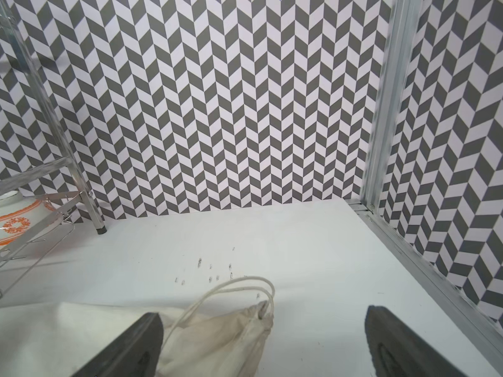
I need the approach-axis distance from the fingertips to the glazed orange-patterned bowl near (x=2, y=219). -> ~20.1 centimetres
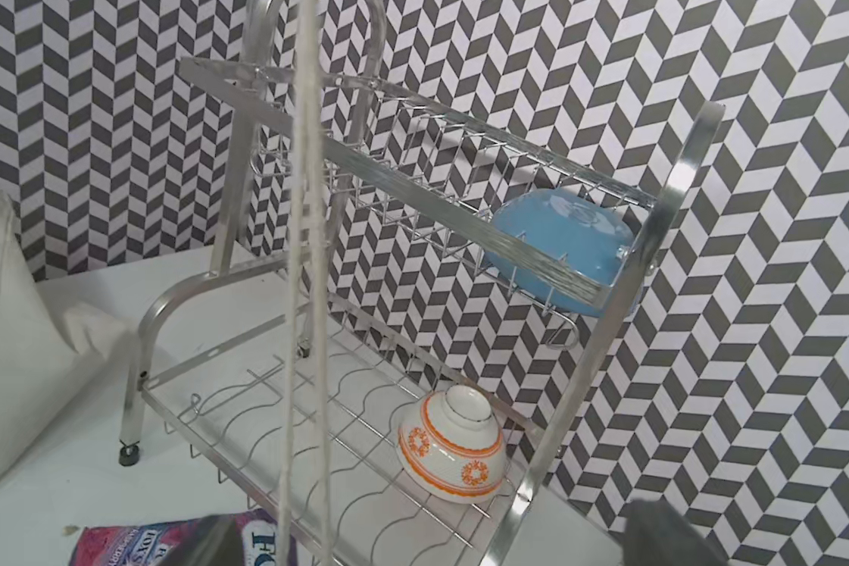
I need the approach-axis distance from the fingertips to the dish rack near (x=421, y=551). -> ~23.9 centimetres
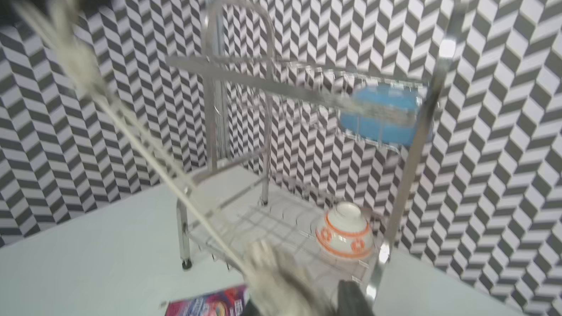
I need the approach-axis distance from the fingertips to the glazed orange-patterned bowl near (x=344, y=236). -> ~25.5 centimetres
